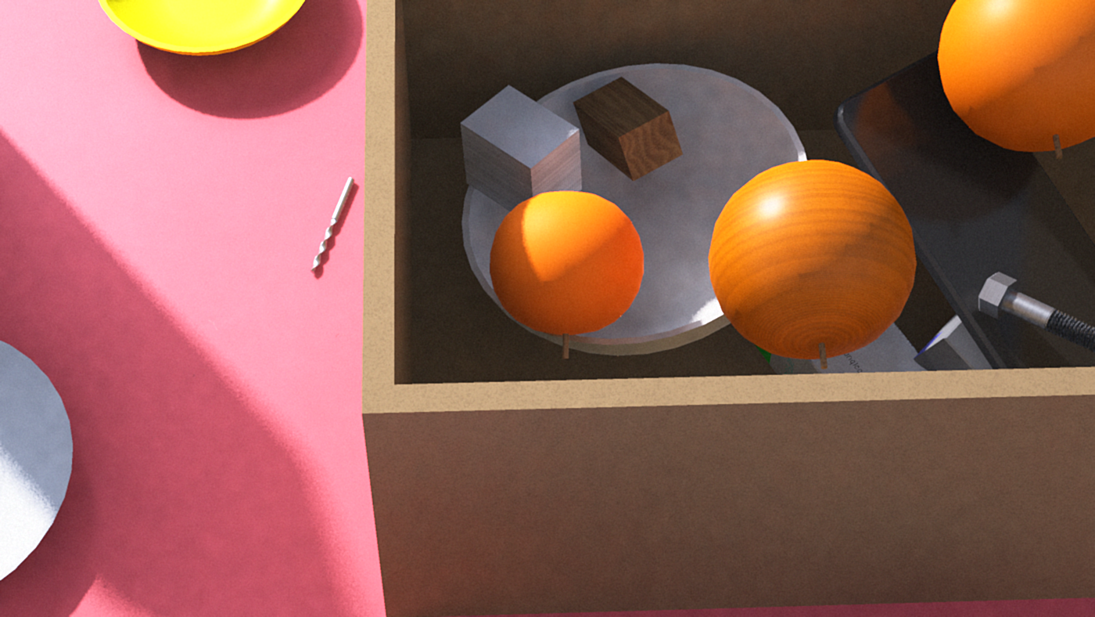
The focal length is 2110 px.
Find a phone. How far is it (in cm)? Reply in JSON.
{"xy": [974, 214], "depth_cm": 89.8}
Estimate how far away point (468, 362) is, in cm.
94.5
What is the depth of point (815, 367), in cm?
90.2
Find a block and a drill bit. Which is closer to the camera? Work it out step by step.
Block: at (519, 149), depth ≈ 88.8 cm
Drill bit: at (333, 221), depth ≈ 98.7 cm
Compare the depths: 88.8 < 98.7
Closer: block
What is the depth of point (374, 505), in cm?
79.6
